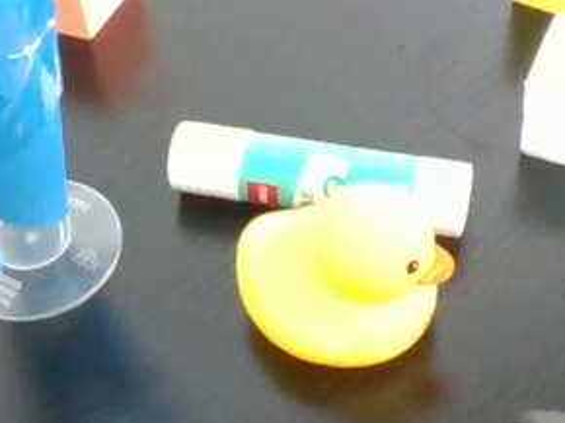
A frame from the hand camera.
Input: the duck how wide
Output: That'd be about 0.053 m.
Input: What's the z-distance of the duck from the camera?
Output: Around 0.288 m.
